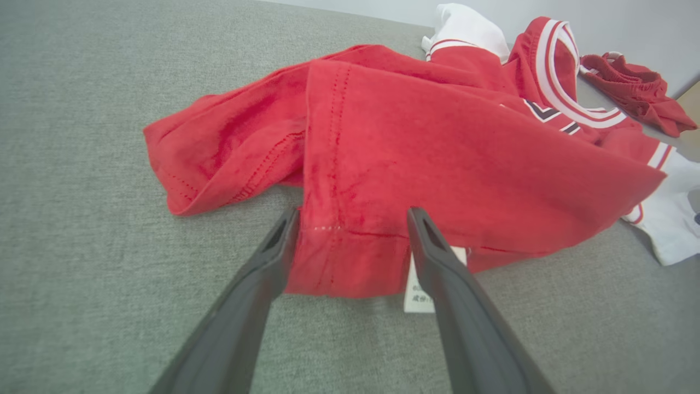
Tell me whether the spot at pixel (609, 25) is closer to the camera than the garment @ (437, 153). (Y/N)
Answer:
N
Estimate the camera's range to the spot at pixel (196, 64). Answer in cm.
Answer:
19.0cm
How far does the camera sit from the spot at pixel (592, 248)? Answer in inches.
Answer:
7.5in
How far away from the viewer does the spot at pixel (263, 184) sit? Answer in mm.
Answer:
126mm
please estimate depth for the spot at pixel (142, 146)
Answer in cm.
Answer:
14.3cm
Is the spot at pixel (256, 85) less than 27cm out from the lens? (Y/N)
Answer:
Y
